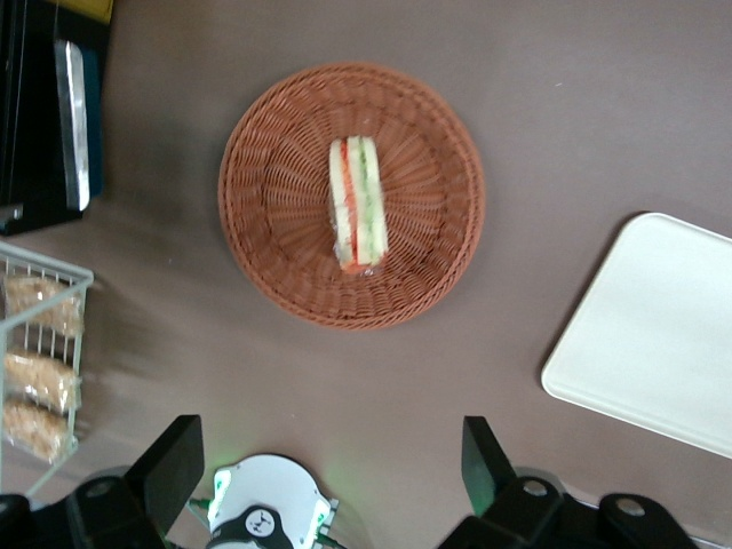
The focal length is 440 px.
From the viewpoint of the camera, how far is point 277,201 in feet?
1.761

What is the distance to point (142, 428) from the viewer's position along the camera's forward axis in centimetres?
69.0

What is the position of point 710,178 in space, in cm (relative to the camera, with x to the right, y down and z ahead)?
(38.3, -11.4, 49.4)

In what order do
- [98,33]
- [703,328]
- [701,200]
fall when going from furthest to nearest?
[703,328]
[701,200]
[98,33]

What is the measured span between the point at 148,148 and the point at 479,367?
509mm

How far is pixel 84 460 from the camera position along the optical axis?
722 mm

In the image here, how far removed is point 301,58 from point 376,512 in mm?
658

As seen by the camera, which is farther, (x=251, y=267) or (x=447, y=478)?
(x=447, y=478)

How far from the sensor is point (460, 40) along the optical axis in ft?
1.546

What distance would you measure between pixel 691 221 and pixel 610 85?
0.186m

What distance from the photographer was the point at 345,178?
0.461 meters

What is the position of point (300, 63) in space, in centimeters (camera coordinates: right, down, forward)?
(-7.7, -24.3, 49.4)

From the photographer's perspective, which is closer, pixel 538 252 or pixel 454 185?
pixel 454 185

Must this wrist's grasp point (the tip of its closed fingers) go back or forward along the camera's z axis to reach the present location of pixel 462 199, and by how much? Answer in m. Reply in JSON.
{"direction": "forward", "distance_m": 0.323}

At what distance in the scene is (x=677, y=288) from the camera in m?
0.536

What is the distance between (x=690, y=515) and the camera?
0.649 metres

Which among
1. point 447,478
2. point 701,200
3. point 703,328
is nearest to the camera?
point 701,200

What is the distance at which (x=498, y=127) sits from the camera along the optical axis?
0.496m

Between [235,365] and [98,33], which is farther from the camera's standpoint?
[235,365]

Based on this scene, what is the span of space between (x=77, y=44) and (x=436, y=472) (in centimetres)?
69.5

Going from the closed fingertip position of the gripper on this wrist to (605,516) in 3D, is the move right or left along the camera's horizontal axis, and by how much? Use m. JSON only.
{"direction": "right", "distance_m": 0.063}

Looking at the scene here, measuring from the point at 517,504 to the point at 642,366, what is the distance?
0.579 metres

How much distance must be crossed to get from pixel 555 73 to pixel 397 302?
0.304m

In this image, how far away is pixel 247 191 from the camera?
1.697 feet

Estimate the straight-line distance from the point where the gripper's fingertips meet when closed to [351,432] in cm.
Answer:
52.3

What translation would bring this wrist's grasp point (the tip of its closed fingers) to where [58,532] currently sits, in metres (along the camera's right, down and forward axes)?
(-0.055, 0.002, -0.067)

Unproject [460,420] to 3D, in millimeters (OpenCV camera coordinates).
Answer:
(130, 199, 631)
